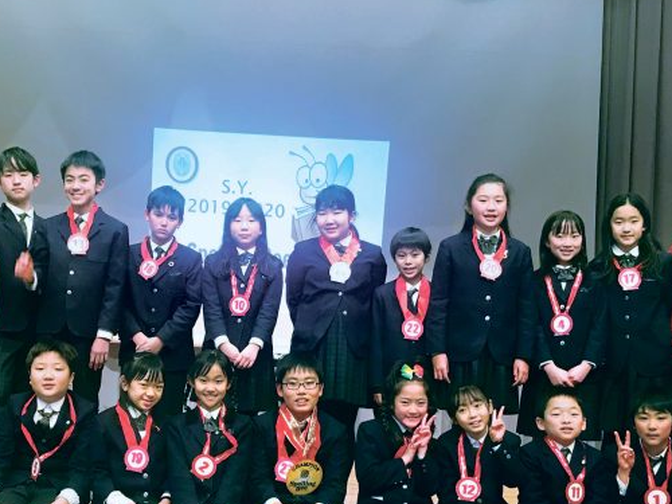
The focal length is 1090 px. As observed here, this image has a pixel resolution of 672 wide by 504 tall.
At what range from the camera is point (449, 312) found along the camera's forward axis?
4.08 meters

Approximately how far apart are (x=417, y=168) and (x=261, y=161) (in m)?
1.02

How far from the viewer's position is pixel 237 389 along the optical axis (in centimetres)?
407

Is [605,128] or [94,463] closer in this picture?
[94,463]

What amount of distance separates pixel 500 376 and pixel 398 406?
662 mm

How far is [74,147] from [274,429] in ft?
13.1

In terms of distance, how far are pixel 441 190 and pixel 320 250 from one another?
3165 millimetres

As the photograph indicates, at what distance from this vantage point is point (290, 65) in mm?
7172

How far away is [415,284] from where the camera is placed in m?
4.10

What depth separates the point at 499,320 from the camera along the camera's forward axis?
4023 millimetres

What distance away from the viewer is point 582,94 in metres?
7.48

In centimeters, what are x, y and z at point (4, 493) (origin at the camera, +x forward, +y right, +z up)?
(331, -104, -76)

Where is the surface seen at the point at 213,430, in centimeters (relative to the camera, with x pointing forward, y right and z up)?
(350, -40, -58)

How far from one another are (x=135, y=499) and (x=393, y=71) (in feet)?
14.6

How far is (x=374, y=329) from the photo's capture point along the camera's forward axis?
13.3 feet

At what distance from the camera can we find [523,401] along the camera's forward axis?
4076 millimetres

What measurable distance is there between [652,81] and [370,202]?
2209 mm

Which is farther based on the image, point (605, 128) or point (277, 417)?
point (605, 128)

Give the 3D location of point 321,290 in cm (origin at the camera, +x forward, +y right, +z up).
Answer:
(411, -5, -15)

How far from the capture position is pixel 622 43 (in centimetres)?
772
